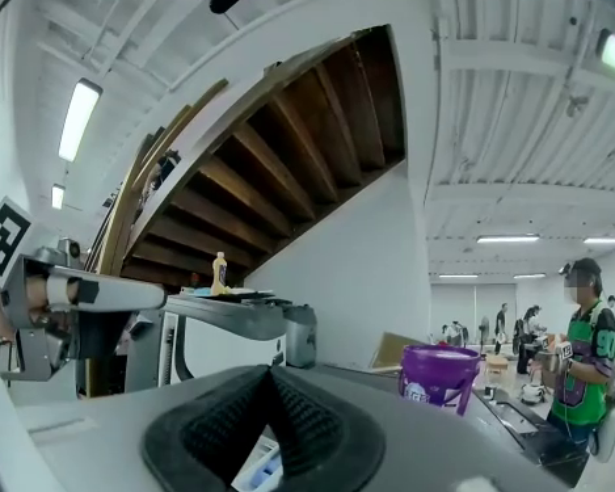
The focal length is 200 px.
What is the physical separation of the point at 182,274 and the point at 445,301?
6.327 meters

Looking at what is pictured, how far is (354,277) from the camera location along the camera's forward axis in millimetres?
1705

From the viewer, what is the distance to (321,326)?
1.664 metres

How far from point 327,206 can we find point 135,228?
1650 mm

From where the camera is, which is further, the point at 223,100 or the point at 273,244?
the point at 273,244

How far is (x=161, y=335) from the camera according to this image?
557 millimetres

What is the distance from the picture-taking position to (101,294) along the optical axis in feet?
0.291

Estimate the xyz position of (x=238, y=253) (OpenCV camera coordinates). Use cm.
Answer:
(-67.7, 7.0, 185.1)

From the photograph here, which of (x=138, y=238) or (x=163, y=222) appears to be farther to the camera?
(x=163, y=222)

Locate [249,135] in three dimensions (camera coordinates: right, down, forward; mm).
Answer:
(-307, -637, 1034)

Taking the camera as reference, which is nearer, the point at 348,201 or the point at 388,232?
the point at 388,232

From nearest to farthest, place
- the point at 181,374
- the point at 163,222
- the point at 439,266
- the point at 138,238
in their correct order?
the point at 181,374 < the point at 138,238 < the point at 163,222 < the point at 439,266

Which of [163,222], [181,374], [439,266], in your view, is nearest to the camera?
[181,374]

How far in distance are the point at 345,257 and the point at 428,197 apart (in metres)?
1.280

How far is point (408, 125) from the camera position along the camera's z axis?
1.324 meters

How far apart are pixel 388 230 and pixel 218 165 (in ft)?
4.749

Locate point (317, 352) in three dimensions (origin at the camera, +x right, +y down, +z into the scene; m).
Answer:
(0.117, 0.932, 1.610)

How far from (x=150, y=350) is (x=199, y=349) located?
0.255 m

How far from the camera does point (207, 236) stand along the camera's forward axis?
1.526m

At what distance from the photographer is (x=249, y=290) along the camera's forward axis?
773 millimetres

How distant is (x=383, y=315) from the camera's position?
5.076 feet

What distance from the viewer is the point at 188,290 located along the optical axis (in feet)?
2.997

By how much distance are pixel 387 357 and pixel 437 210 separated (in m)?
2.525
